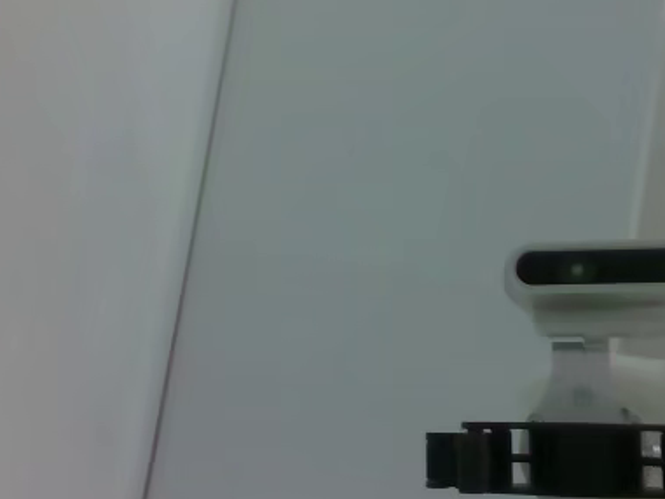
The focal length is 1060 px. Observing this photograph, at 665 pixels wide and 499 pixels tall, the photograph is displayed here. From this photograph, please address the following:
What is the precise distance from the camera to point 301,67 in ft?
3.138

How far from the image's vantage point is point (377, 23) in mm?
941

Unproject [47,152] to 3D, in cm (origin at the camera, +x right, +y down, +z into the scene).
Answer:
(-18.9, -6.5, 71.8)

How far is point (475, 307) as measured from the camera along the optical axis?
0.905 metres

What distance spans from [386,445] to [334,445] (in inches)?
1.82

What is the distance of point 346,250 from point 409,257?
0.057 meters

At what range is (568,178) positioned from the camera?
89.5cm

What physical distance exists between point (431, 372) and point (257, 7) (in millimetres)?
366

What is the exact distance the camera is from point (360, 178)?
3.074ft

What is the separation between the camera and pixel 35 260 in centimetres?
72.8

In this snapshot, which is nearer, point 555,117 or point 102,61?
point 102,61

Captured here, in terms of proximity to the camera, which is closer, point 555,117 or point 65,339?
point 65,339

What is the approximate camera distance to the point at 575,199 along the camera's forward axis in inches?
35.12

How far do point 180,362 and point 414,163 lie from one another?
0.907ft

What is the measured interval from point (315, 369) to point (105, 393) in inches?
7.15

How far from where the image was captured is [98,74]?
76.6 cm

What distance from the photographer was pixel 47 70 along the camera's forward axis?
70.4 centimetres

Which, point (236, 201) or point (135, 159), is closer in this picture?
point (135, 159)

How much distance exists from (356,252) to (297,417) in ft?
0.506

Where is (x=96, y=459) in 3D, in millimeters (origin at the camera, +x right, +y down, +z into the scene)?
(-187, 168, 869)

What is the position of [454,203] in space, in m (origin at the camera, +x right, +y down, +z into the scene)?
(0.106, -0.040, 0.915)
